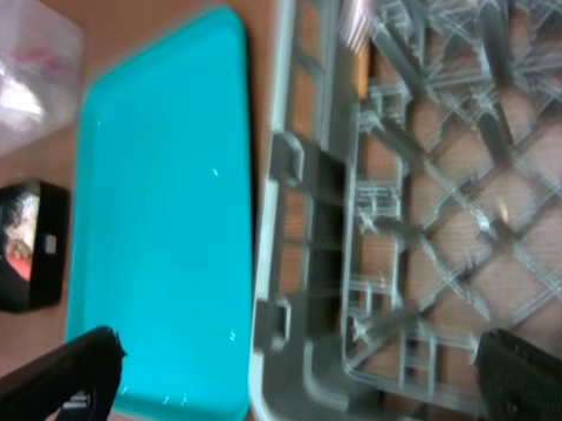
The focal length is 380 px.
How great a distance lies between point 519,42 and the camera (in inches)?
8.92

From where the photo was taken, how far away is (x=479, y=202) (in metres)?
0.236

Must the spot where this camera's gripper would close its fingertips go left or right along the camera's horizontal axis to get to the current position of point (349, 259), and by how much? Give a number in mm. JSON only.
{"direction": "right", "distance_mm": 45}

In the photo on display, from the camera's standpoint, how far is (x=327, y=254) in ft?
0.858

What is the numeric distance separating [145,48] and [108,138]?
0.421 feet

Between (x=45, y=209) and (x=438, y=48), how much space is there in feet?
1.709

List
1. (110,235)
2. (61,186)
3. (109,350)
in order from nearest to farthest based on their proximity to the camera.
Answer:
(109,350)
(110,235)
(61,186)

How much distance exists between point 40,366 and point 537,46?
0.920ft

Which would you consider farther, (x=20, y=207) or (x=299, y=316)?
(x=20, y=207)

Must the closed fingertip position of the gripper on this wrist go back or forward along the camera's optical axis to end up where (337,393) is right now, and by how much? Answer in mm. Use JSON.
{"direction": "forward", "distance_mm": 134}

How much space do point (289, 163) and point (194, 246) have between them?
19.5 centimetres

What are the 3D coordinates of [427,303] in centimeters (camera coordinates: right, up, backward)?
(9.7, -6.1, -24.6)

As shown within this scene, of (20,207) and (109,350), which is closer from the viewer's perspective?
(109,350)

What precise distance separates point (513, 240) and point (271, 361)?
161 millimetres

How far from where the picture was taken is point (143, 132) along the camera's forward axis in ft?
1.537

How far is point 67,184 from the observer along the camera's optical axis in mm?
570

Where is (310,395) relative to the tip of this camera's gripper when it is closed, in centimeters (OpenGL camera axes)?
(1.4, -7.6, -13.1)

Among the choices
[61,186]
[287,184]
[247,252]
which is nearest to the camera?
[287,184]

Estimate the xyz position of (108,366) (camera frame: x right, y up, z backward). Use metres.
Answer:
(-0.041, -0.037, -0.091)

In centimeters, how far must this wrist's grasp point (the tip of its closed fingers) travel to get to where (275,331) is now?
13.1

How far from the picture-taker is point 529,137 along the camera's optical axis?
0.724 ft

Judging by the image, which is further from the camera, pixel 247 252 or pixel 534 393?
pixel 247 252

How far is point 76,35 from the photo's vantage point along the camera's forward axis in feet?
1.934

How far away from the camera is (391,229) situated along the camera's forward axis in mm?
219

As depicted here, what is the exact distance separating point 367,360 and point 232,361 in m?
0.133

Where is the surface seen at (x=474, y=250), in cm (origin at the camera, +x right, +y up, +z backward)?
(12.2, -2.6, -23.4)

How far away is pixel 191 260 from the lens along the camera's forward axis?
1.272 ft
